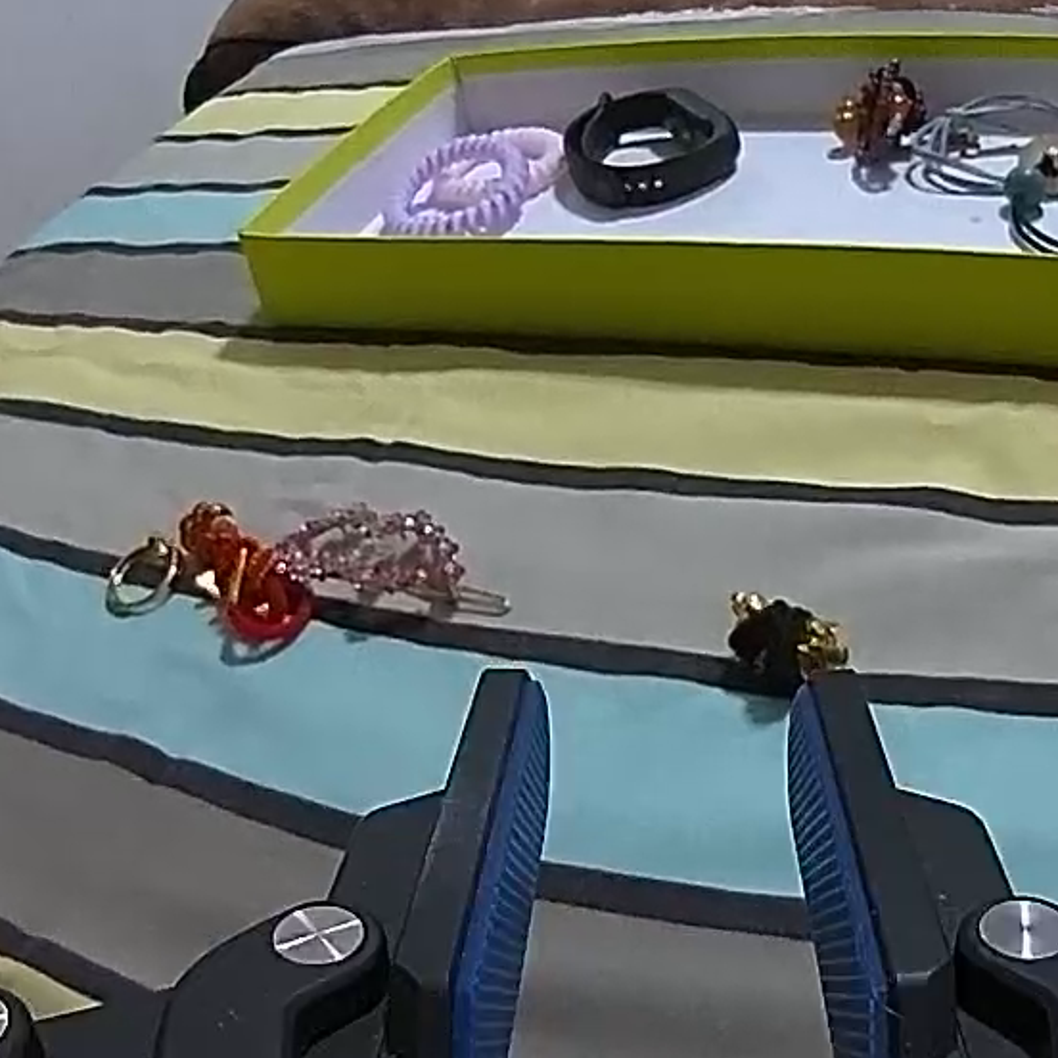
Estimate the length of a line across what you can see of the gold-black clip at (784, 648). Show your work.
True size ≈ 2.4 cm
Endpoints: (727, 637), (848, 661)
Size in the image = √((848 − 727)² + (661 − 637)²) = 123 px
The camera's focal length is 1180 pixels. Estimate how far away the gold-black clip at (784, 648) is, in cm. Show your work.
Depth = focal length × true size / size in the image = 1180 × 2.4 / 123 = 23.0 cm
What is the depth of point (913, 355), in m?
0.295
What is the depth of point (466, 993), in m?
0.076
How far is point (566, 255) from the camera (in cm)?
30.9
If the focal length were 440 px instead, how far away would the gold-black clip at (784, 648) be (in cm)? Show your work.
Depth = focal length × true size / size in the image = 440 × 2.4 / 123 = 8.6 cm
